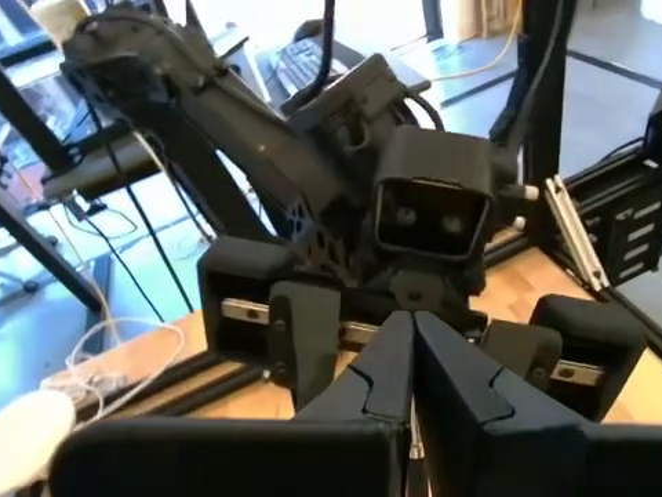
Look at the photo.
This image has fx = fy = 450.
Quick sanity check: point (582, 43) more than 180 cm out from the camera?
=> Yes.
Depth of point (455, 354) from the viewer?
=> The depth of point (455, 354) is 8 cm.
How far away does point (555, 205) sit from the point where this was shot?
=> From where the picture was taken, point (555, 205) is about 55 cm away.
Depth of point (437, 406) from the viewer?
=> The camera depth at point (437, 406) is 8 cm.
Report the depth value at point (104, 256).
=> In this image, the depth of point (104, 256) is roughly 243 cm.
From where the camera is, is point (603, 282) the more distant one compared to point (18, 395)?
=> No.
